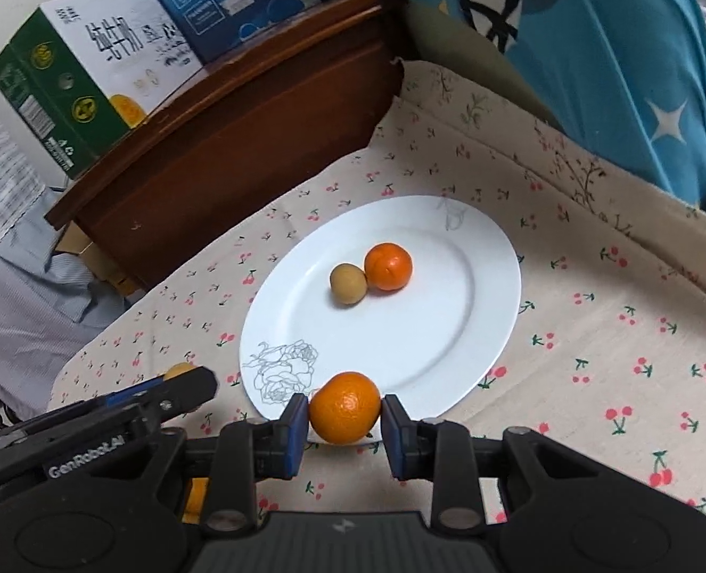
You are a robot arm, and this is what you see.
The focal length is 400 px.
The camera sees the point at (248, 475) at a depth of 69 mm.
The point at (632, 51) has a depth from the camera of 114 mm.
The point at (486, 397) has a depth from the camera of 196 mm.
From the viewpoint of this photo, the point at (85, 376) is 398 mm away.
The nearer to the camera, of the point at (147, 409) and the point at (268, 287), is the point at (147, 409).
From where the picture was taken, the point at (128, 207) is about 425 mm away.
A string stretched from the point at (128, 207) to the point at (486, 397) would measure 443 mm.
